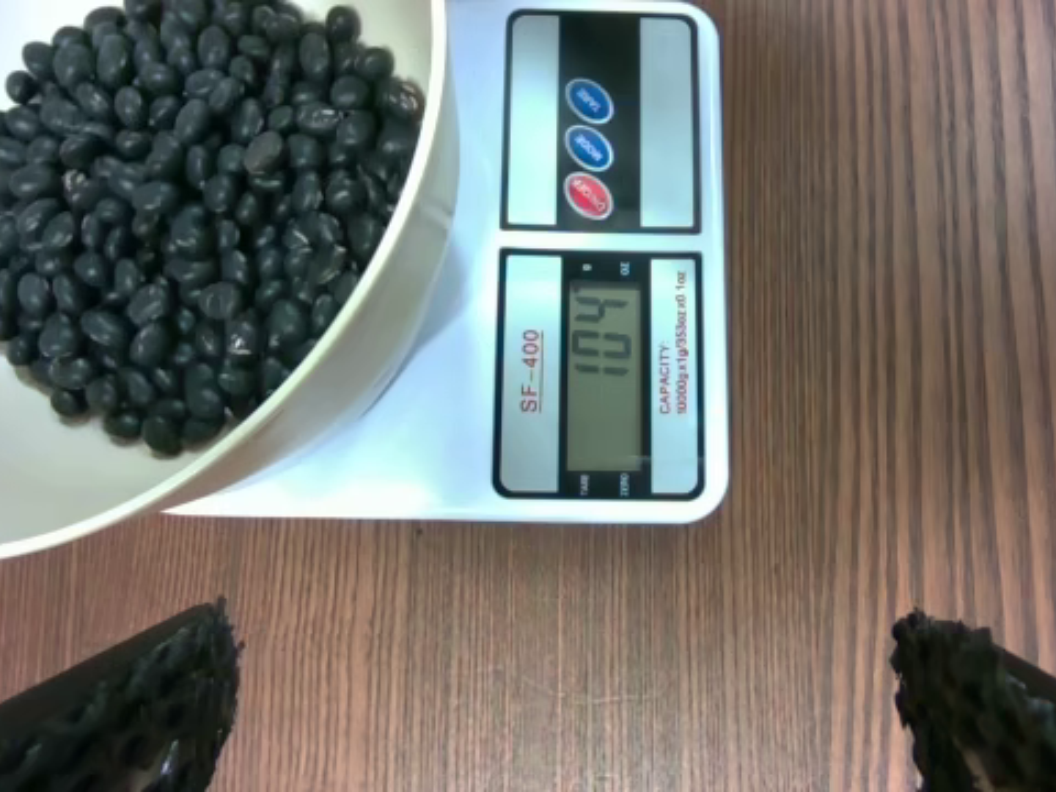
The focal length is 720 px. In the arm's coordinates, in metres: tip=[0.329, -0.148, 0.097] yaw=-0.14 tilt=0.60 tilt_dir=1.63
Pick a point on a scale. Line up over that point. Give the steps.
Scale: at (546, 419)
Going straight down, the gripper lands at: (632, 569)
Error right in the picture ≈ -0.022 m
Error up in the picture ≈ 0.040 m
Picture right, in the arm's axes = (cos(yaw), sin(yaw)) = (cos(-0.14), sin(-0.14)) = (0.990, -0.140)
Picture up, in the arm's axes = (-sin(yaw), cos(yaw)) = (0.140, 0.990)
Move = error right × picture right + error up × picture up = -0.022 × (0.990, -0.140) + 0.040 × (0.140, 0.990) = (-0.016, 0.043) m
Target = tip + move = (0.329, -0.148) + (-0.016, 0.043) = (0.313, -0.105) m
Length of the move = √((-0.016)² + 0.043²) = 0.046 m
Lined up to begin with (within 0.02 m)? 0.046 ≥ 0.02, so no
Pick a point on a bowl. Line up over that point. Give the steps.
Bowl: at (3, 480)
Going straight down, the gripper lands at: (632, 569)
Error right in the picture ≈ -0.135 m
Error up in the picture ≈ 0.021 m
Picture right, in the arm's axes = (cos(yaw), sin(yaw)) = (cos(-0.14), sin(-0.14)) = (0.990, -0.140)
Picture up, in the arm's axes = (-sin(yaw), cos(yaw)) = (0.140, 0.990)
Move = error right × picture right + error up × picture up = -0.135 × (0.990, -0.140) + 0.021 × (0.140, 0.990) = (-0.131, 0.040) m
Target = tip + move = (0.329, -0.148) + (-0.131, 0.040) = (0.198, -0.108) m
Length of the move = √((-0.131)² + 0.040²) = 0.137 m
Lined up to begin with (within 0.02 m)? 0.137 ≥ 0.02, so no
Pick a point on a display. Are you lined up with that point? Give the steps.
Display: at (606, 304)
Going straight down, the gripper lands at: (632, 569)
Error right in the picture ≈ -0.006 m
Error up in the picture ≈ 0.072 m
Picture right, in the arm's axes = (cos(yaw), sin(yaw)) = (cos(-0.14), sin(-0.14)) = (0.990, -0.140)
Picture up, in the arm's axes = (-sin(yaw), cos(yaw)) = (0.140, 0.990)
Move = error right × picture right + error up × picture up = -0.006 × (0.990, -0.140) + 0.072 × (0.140, 0.990) = (0.004, 0.072) m
Target = tip + move = (0.329, -0.148) + (0.004, 0.072) = (0.333, -0.076) m
Length of the move = √(0.004² + 0.072²) = 0.072 m
Lined up (within 0.02 m)? 0.072 ≥ 0.02, so no
